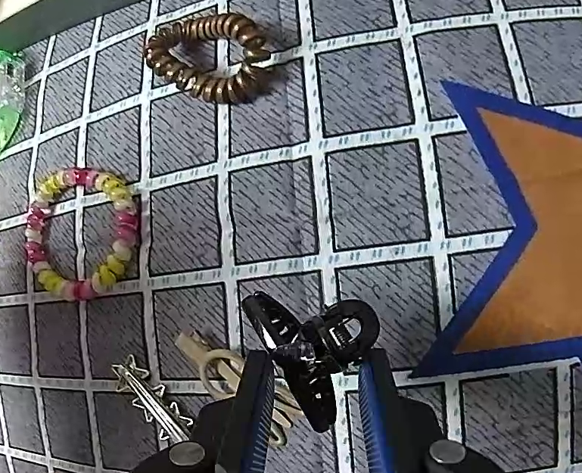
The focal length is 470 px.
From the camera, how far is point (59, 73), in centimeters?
roughly 22.9 centimeters
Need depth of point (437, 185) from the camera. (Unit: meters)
roughly 0.156 meters
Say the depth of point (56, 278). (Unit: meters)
roughly 0.200 meters
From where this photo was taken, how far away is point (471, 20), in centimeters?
roughly 15.9 centimeters
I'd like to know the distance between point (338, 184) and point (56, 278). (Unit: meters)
roughly 0.138 meters
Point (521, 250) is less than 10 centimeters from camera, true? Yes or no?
no
